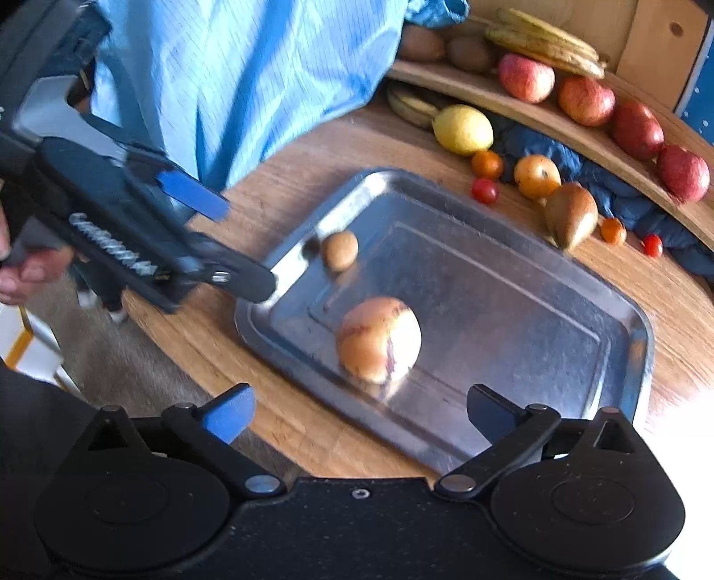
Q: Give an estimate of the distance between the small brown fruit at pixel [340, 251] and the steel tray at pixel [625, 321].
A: About 25.0 centimeters.
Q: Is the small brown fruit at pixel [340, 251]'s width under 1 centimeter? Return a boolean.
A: False
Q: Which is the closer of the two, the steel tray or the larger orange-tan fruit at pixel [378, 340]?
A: The larger orange-tan fruit.
